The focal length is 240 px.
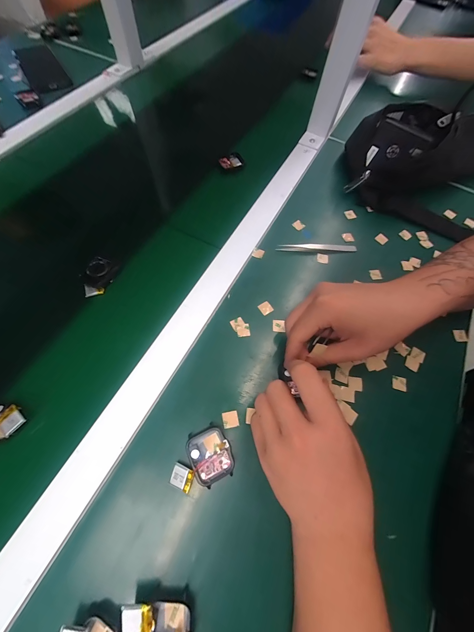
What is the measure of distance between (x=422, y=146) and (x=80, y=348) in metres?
1.211

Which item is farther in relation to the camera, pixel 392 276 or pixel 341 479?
pixel 392 276

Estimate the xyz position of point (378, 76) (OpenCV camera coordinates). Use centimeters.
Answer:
(33.4, -56.6, 57.7)

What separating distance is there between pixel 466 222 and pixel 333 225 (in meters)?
0.227

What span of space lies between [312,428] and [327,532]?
0.237 ft

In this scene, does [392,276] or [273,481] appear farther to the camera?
[392,276]

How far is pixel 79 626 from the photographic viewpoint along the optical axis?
0.581 ft

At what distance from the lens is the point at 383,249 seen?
1.197 ft

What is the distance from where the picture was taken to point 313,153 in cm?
44.9

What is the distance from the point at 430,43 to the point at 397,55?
56 millimetres

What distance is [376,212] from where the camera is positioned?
0.391 m

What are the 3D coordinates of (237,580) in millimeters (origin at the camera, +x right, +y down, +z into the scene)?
(0, 219, 201)

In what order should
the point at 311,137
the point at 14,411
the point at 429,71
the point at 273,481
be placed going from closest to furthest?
the point at 273,481
the point at 14,411
the point at 311,137
the point at 429,71

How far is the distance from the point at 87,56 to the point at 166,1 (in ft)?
2.163

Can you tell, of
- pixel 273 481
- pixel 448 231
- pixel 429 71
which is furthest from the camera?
pixel 429 71

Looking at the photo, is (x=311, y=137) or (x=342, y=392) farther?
(x=311, y=137)

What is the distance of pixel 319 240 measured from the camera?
0.366 metres

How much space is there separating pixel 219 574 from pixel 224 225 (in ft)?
2.925

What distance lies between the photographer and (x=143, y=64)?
0.556 metres

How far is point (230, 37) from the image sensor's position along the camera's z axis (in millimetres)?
899

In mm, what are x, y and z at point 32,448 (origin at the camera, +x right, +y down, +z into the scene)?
(-636, 413, 757)

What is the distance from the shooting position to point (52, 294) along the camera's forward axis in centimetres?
97.8

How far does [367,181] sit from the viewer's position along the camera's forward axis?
0.381 meters
